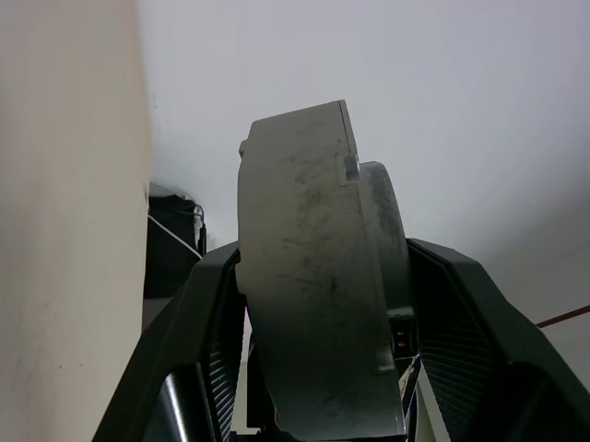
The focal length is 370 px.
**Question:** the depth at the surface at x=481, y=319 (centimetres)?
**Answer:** roughly 6.1 centimetres

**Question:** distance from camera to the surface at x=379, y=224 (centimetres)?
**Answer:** roughly 8.1 centimetres

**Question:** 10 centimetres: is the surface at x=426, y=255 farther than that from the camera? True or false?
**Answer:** false

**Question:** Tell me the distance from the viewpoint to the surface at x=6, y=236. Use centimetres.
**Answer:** roughly 18.6 centimetres

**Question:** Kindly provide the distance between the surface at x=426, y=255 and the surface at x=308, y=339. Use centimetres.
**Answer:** roughly 3.2 centimetres

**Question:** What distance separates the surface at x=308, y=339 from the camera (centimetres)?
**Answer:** roughly 7.3 centimetres

